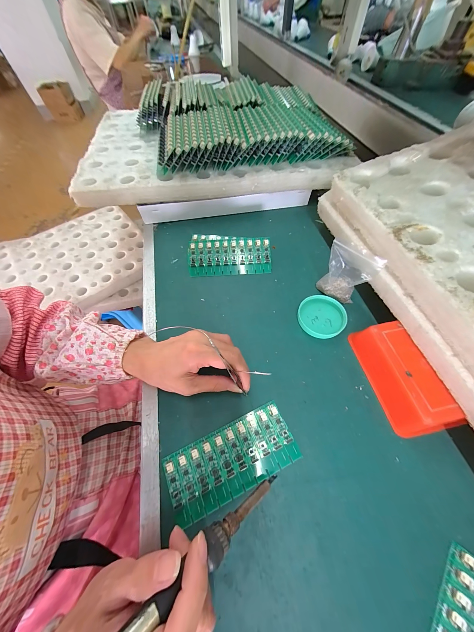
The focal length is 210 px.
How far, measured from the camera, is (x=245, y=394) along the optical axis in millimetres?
266

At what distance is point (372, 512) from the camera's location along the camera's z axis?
20.7cm

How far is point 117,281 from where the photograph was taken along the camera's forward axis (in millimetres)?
599

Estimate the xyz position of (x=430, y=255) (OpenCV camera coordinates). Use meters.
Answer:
(0.209, -0.065, 0.231)

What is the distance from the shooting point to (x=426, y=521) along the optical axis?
20.3 cm

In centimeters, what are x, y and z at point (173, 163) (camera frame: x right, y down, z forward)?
(-11.4, -27.3, 38.1)

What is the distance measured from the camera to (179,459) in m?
0.230

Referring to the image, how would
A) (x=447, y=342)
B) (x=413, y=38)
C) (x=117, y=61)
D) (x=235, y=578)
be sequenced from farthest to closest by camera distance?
(x=117, y=61) → (x=413, y=38) → (x=447, y=342) → (x=235, y=578)

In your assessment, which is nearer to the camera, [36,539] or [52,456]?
[36,539]

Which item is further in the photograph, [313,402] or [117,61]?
[117,61]

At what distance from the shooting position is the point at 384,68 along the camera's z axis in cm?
78.7

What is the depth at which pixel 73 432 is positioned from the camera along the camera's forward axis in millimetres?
287

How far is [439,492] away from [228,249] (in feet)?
1.299

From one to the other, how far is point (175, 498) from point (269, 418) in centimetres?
12.3

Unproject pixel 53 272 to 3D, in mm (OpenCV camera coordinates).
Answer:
(-526, -125, 611)

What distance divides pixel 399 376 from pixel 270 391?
14.4 cm

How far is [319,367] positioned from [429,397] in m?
0.110

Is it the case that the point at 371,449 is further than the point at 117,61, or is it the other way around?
the point at 117,61

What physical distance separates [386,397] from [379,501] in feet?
0.335

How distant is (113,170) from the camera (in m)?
0.402

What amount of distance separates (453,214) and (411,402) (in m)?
0.229

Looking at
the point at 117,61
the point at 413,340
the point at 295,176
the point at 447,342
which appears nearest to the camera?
the point at 447,342

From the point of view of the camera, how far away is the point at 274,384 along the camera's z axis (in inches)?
10.73
